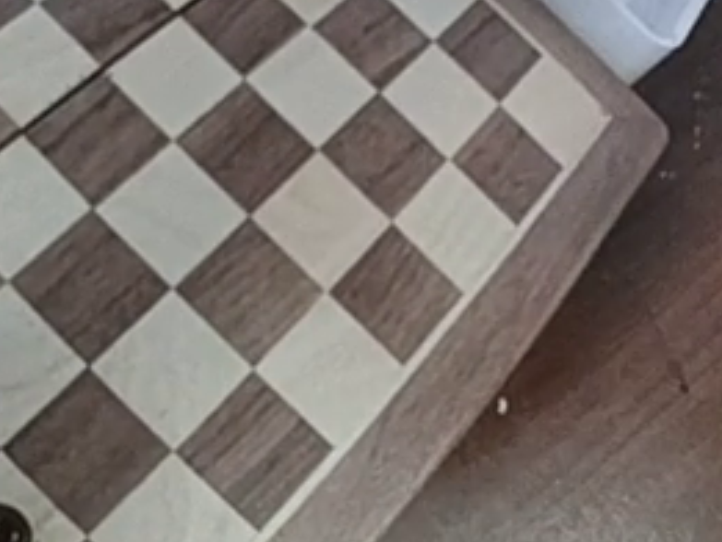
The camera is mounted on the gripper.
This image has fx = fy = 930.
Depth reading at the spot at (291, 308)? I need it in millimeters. The camera is 251 millimeters from the spot at (291, 308).
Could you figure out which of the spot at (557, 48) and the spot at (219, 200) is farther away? That would be the spot at (557, 48).
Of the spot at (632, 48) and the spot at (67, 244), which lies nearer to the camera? The spot at (67, 244) is nearer.
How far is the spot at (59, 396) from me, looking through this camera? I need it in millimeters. Depth: 220 millimeters.
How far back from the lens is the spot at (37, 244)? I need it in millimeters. The depth is 229 millimeters.
